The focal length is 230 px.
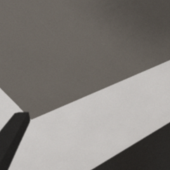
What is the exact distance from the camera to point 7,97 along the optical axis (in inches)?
14.93

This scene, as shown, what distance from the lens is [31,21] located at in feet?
0.985

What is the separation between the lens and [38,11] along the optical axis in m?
0.291

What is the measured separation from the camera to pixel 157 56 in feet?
1.020

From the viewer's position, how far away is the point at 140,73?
1.085 ft

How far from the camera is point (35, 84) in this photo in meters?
0.359

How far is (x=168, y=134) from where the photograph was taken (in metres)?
1.726
